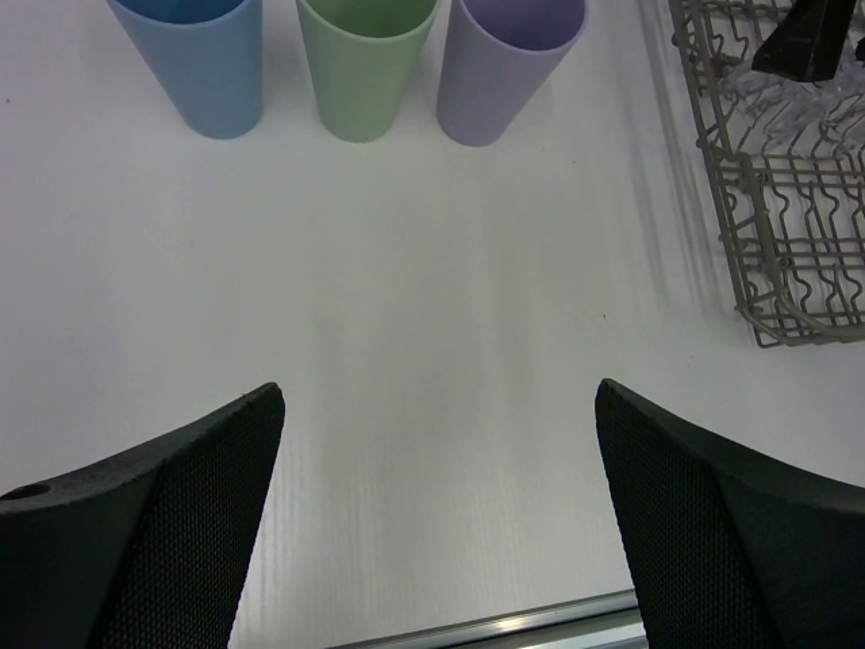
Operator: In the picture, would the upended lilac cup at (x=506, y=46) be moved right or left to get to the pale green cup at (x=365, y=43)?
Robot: left
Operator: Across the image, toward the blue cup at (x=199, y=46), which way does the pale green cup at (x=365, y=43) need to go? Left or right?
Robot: left
